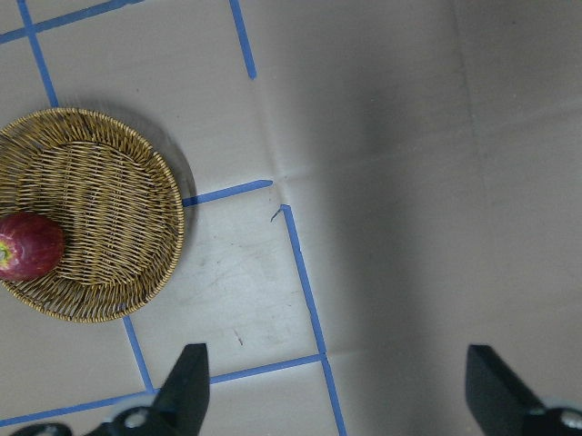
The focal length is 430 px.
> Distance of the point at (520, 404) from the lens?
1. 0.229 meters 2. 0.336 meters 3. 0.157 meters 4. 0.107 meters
4
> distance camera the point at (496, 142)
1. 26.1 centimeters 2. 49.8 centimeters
2
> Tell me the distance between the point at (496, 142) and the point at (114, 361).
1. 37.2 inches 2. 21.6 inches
2
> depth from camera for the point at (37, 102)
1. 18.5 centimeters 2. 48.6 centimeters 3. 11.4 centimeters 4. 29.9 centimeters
2
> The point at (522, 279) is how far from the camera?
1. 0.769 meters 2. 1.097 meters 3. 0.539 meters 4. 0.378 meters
3
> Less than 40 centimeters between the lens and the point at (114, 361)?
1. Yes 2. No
2
